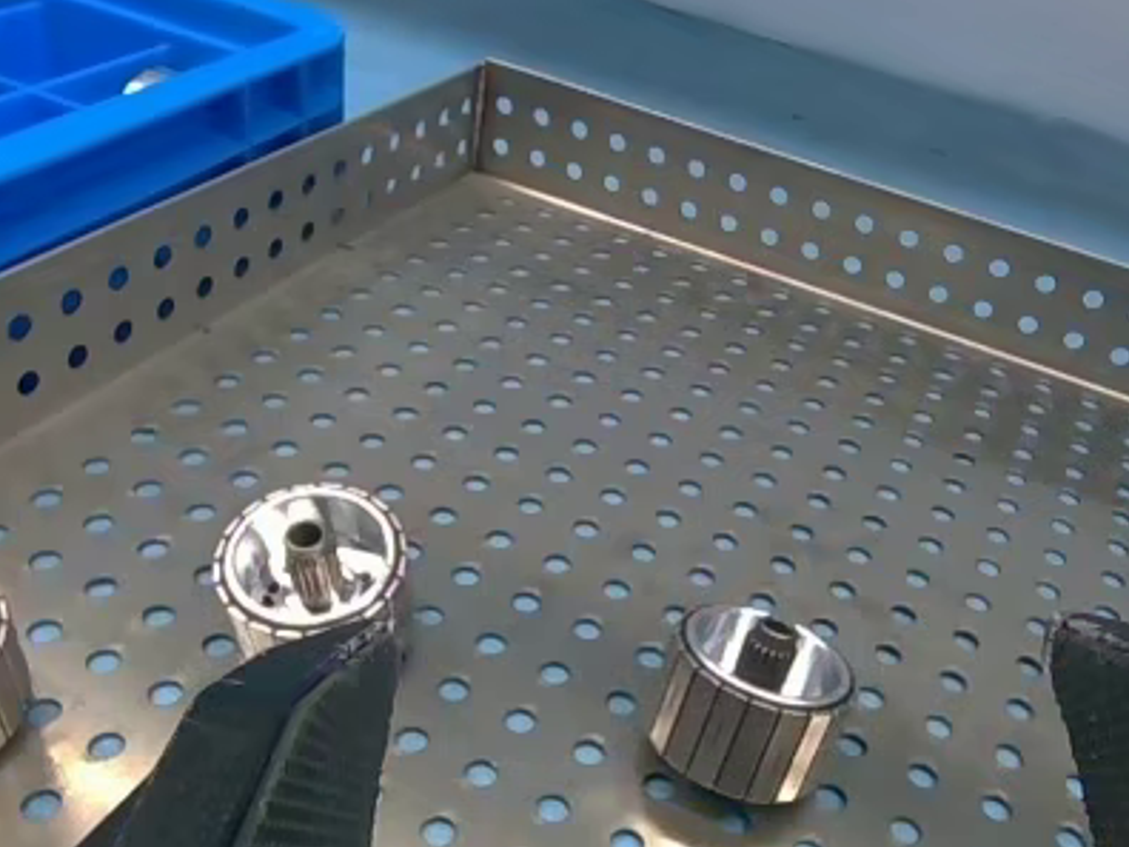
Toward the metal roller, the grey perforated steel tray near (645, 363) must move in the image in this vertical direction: down.
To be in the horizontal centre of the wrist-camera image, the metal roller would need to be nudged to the left.
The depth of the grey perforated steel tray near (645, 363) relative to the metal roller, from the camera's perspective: farther.
